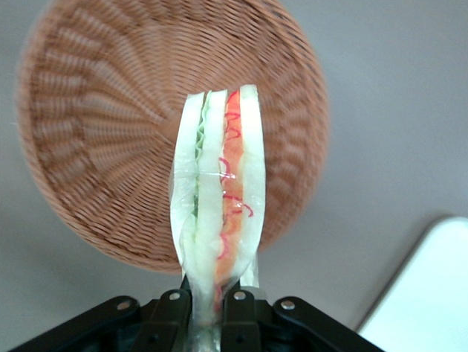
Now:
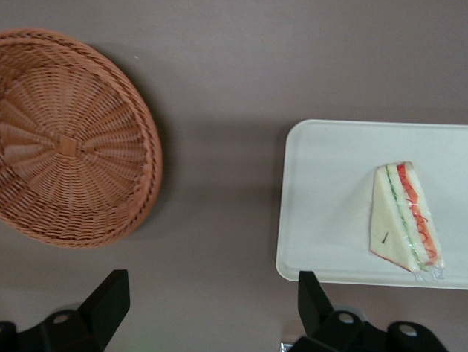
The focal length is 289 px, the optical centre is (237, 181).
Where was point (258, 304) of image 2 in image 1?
out of view
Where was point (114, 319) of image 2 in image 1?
on the gripper
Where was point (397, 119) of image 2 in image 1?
out of view
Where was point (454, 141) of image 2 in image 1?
out of view
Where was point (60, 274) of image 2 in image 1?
[60, 274]
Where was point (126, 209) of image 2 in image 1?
hidden
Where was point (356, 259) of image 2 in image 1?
out of view
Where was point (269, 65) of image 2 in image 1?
[454, 143]
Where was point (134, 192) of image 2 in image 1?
hidden
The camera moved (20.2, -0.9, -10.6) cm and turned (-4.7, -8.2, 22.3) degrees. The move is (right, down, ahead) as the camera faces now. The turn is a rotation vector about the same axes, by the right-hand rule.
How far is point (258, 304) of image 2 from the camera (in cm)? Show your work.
Match in image 1: out of view, so can't triangulate
Estimated depth: about 51.7 cm
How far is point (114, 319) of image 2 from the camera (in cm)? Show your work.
Match in image 1: it moves with the camera, so can't triangulate
Estimated depth: about 13.1 cm
